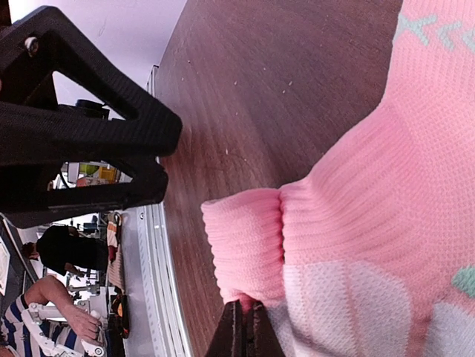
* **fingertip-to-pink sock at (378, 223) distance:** 63 mm
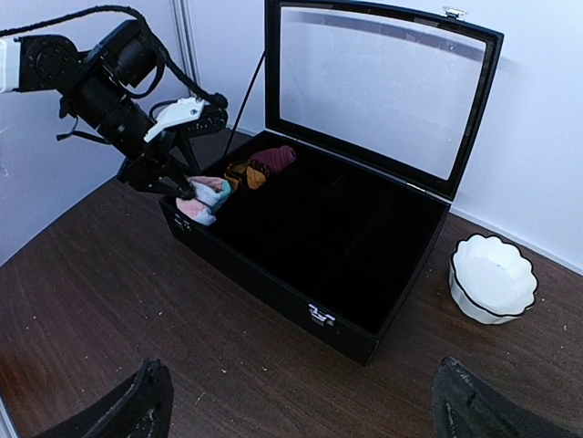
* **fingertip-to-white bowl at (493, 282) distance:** 407 mm
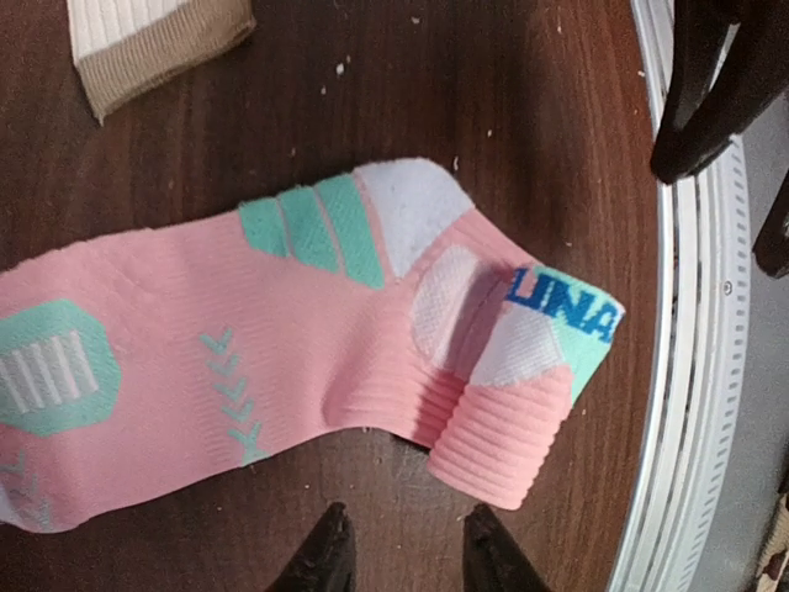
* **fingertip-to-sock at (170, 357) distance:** 93 mm
